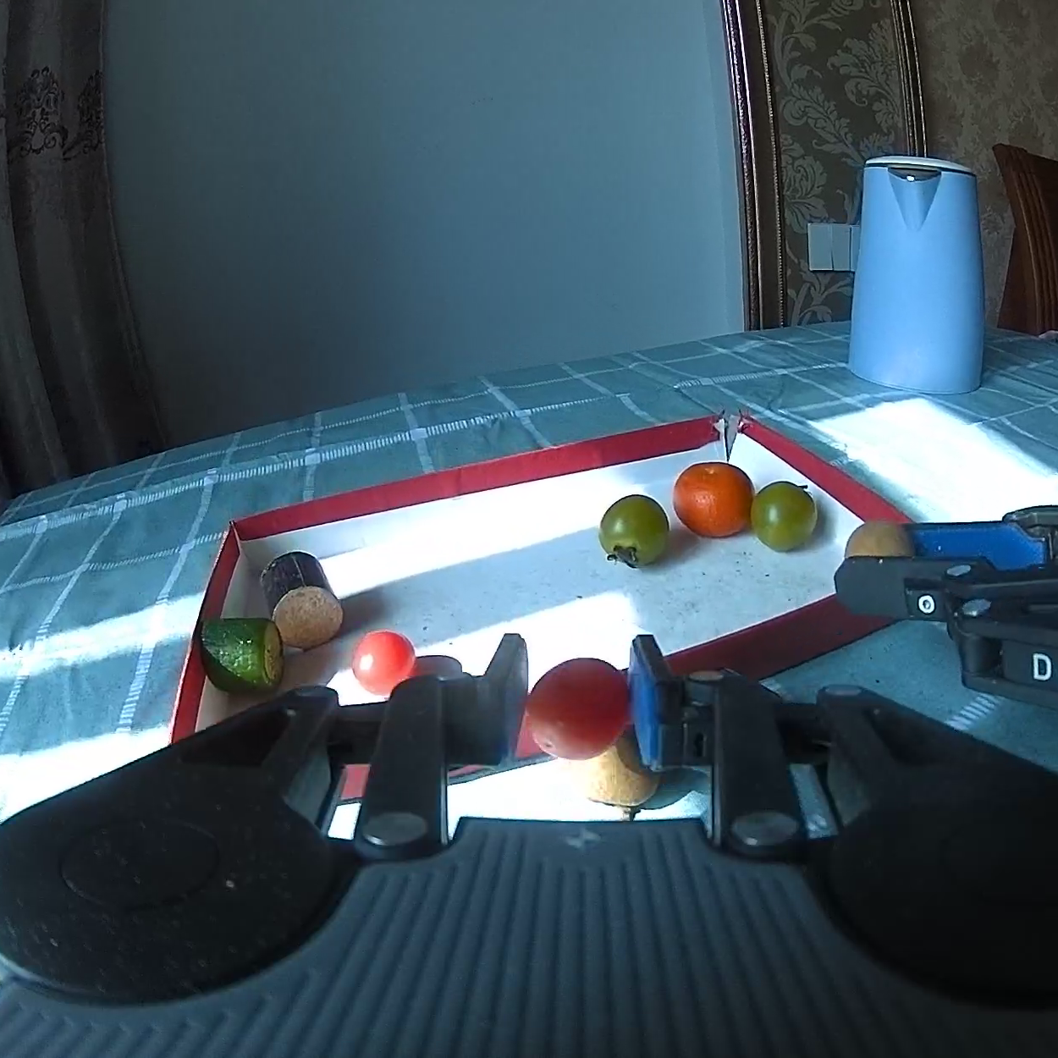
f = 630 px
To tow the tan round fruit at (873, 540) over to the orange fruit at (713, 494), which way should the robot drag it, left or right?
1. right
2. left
2
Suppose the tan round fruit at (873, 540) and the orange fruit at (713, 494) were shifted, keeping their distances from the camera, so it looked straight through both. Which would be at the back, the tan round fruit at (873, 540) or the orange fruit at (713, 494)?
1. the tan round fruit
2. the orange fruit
2
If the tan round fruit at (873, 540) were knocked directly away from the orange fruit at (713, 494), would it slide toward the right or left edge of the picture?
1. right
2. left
1
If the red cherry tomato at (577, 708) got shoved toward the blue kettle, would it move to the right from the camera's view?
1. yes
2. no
1
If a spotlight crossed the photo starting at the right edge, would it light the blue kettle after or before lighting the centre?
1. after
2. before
2
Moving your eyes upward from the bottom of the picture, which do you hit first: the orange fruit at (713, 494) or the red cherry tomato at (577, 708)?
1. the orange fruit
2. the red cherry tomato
2
